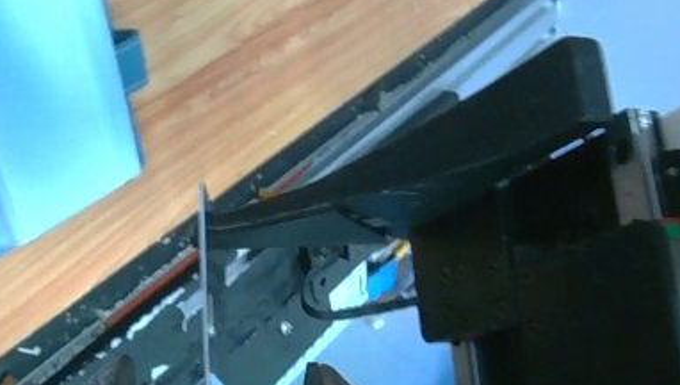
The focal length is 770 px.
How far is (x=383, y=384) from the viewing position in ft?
2.12

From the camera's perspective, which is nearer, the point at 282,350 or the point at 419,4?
the point at 282,350

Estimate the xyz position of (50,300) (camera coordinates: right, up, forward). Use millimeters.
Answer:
(-128, -47, 325)

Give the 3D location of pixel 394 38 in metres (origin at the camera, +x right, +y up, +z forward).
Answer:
(0.033, 0.099, 0.527)

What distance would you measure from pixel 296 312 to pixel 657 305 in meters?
0.33

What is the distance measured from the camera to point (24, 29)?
26.8 cm

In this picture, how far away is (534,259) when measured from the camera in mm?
212

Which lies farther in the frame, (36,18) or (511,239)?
(36,18)

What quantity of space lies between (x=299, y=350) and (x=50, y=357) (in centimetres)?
20.0

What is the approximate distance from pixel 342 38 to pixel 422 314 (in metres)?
0.26

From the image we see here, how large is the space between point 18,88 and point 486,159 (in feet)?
0.56

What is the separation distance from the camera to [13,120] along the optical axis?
27.4cm

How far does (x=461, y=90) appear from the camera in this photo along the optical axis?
638 mm

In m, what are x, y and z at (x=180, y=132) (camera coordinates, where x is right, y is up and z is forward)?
(-0.078, 0.029, 0.373)

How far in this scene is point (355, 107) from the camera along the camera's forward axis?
51.4 centimetres

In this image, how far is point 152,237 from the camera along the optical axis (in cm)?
37.2

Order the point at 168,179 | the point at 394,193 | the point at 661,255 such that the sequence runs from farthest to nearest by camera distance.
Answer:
the point at 168,179 → the point at 394,193 → the point at 661,255

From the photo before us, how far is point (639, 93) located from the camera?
764mm

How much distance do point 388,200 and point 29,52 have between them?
0.15 metres

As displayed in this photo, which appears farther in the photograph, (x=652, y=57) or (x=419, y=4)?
(x=652, y=57)

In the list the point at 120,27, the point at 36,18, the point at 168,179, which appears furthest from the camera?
the point at 168,179

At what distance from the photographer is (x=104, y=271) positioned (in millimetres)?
349

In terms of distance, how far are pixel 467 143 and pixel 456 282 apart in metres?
0.05
